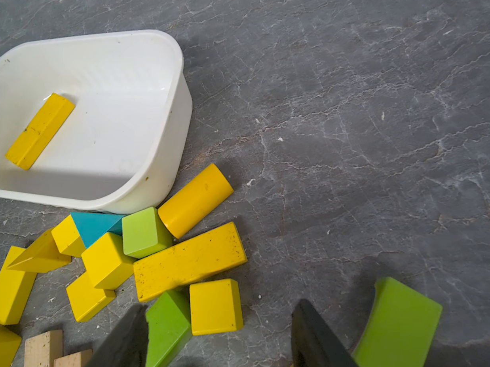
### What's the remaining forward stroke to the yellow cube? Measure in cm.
5.5 cm.

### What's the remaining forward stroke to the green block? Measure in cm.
5.6 cm.

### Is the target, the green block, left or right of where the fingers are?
Left.

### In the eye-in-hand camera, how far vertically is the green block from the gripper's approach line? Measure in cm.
Down by 8.1 cm.

